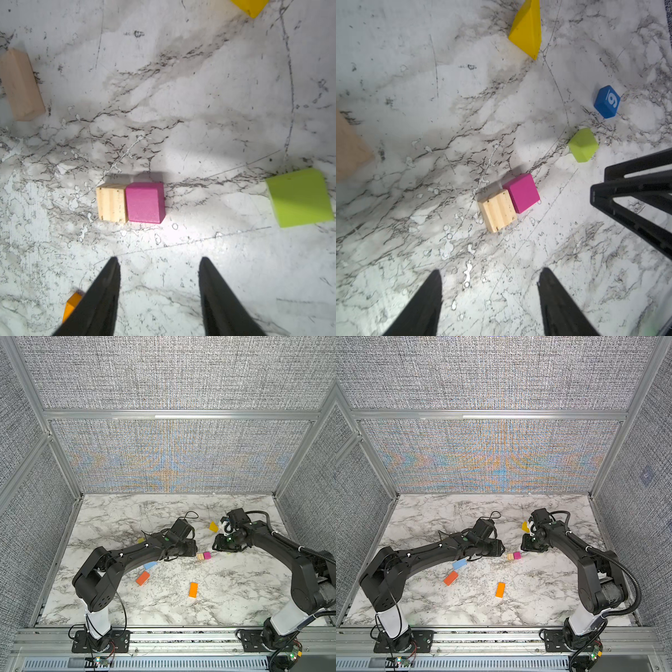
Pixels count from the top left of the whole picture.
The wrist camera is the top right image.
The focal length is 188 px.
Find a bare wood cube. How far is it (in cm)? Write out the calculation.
Position in the image: (497, 210)
Edge pixels: (492, 194), (504, 227)
Size in the image = sqrt((504 - 492)^2 + (227 - 194)^2) = 35 px
True size ≈ 3.2 cm
Distance from the camera = focal length * true size / size in the image = 188 * 3.2 / 35 = 17.2 cm
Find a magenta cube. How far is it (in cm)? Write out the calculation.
Position in the image: (521, 192)
Edge pixels: (514, 176), (530, 206)
Size in the image = sqrt((530 - 514)^2 + (206 - 176)^2) = 34 px
True size ≈ 3.3 cm
Distance from the camera = focal length * true size / size in the image = 188 * 3.3 / 34 = 18.2 cm
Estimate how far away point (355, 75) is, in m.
0.146
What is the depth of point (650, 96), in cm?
33.3
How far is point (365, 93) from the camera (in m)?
0.149
